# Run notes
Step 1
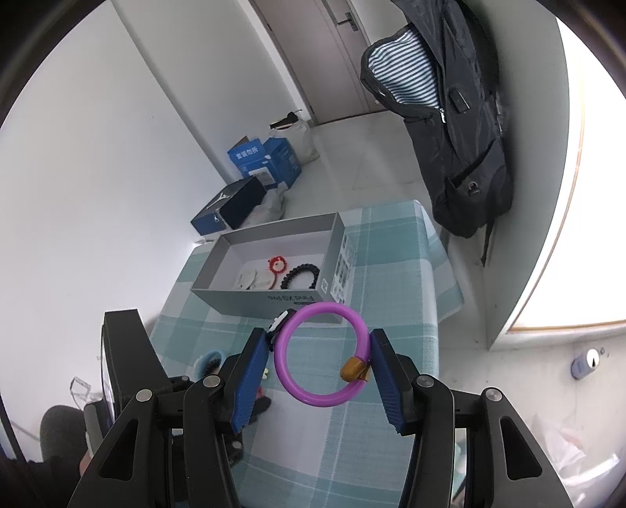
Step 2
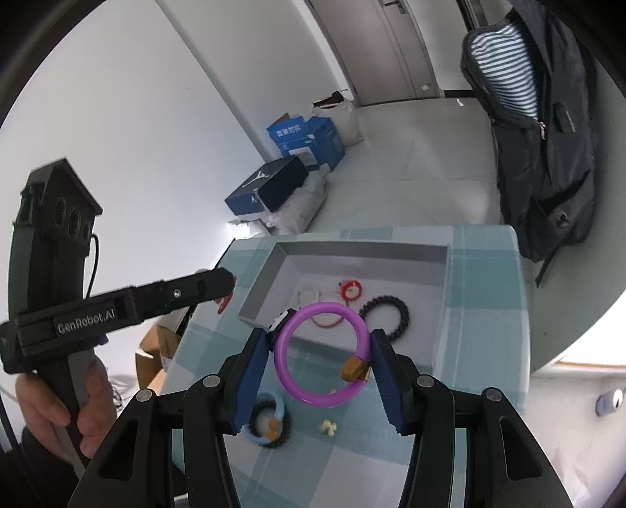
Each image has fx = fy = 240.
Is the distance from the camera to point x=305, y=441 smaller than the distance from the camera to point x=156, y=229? Yes.
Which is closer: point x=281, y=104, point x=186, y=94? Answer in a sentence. Comparing how far point x=281, y=104 and point x=186, y=94 are from the camera, the nearer is point x=186, y=94.
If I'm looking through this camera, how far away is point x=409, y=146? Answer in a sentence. Seen from the camera, point x=409, y=146 lies at a depth of 1198 mm.
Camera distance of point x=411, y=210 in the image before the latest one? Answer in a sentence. The range from the camera to point x=411, y=210 in the image before the latest one is 295 mm.
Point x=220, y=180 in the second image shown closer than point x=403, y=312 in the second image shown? No.
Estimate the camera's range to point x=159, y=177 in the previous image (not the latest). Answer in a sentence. The camera is separated from point x=159, y=177 in the previous image (not the latest) by 931 mm.
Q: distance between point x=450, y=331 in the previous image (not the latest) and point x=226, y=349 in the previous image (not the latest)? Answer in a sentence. The distance of point x=450, y=331 in the previous image (not the latest) from point x=226, y=349 in the previous image (not the latest) is about 552 mm.
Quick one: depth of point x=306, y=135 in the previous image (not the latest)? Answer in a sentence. Point x=306, y=135 in the previous image (not the latest) lies at roughly 1440 mm from the camera.
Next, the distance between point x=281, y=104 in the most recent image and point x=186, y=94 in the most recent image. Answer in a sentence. From point x=281, y=104 in the most recent image to point x=186, y=94 in the most recent image it is 696 mm.
